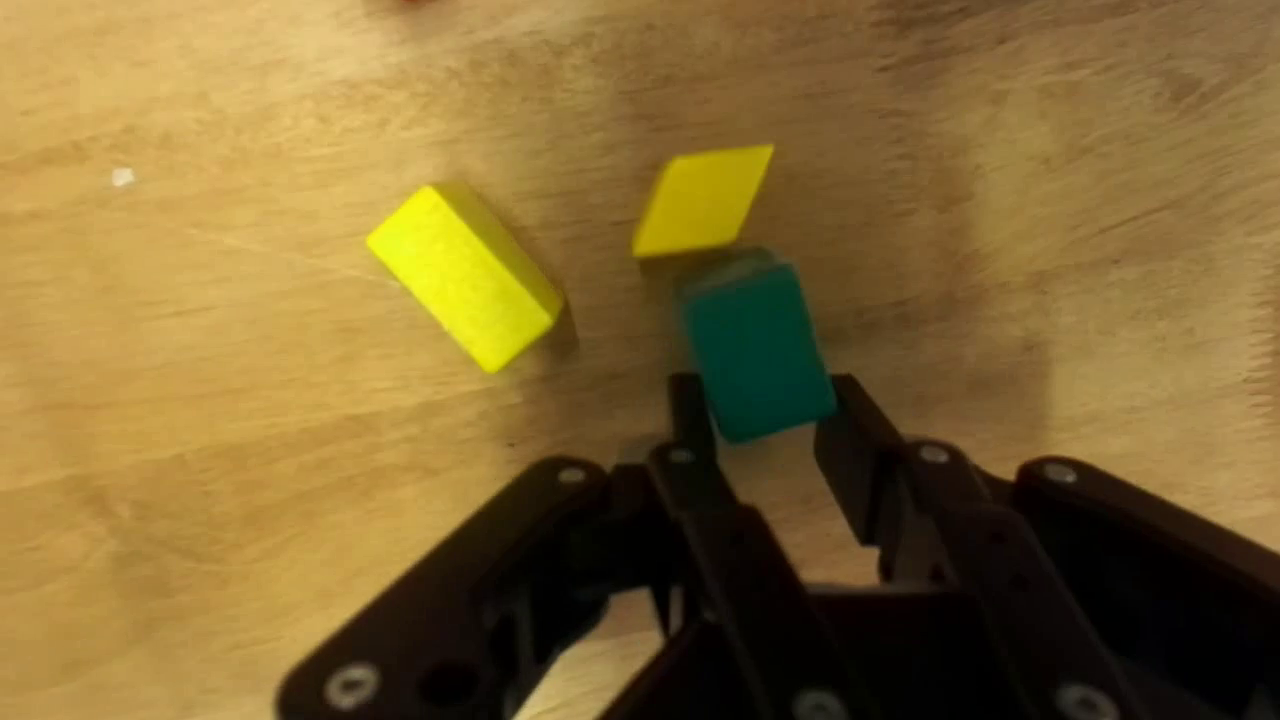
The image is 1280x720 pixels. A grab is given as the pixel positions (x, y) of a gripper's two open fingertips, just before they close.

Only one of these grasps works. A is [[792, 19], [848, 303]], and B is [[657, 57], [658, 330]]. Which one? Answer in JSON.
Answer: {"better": "B", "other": "slips"}

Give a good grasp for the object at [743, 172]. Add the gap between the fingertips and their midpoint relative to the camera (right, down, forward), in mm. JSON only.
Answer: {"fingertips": [[689, 99], [703, 293]], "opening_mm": 42, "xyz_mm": [12, -37, 163]}

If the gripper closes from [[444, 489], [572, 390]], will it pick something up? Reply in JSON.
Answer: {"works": false, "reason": "misses"}

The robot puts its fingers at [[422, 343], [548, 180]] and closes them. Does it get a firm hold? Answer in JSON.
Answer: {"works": true}

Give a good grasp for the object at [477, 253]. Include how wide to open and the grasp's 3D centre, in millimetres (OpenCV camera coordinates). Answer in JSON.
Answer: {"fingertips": [[420, 323], [552, 206]], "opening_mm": 41, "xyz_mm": [-36, -22, 166]}

